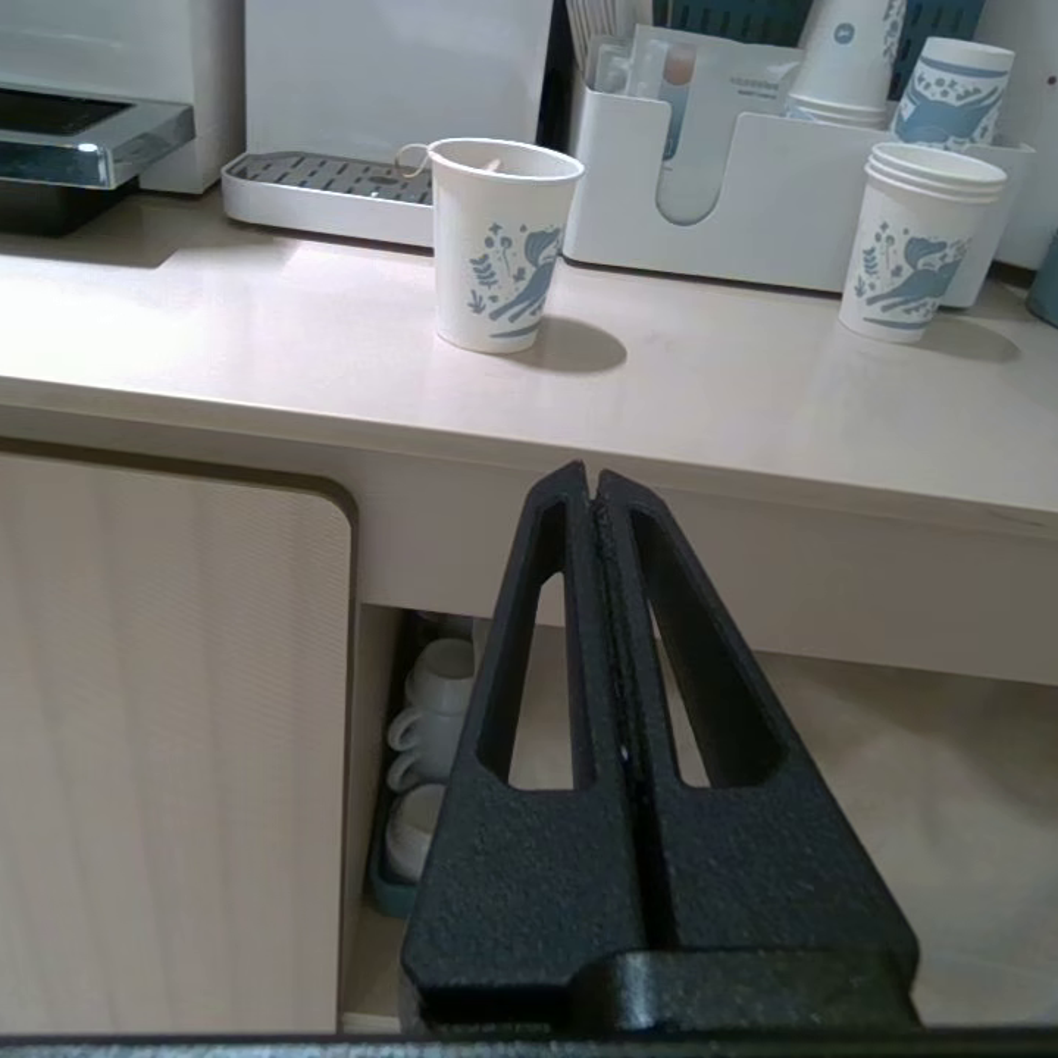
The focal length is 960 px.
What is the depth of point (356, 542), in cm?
44.2
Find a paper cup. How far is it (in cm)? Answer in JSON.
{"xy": [504, 181], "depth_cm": 42.7}
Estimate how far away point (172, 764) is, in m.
0.523
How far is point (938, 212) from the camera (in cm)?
52.5
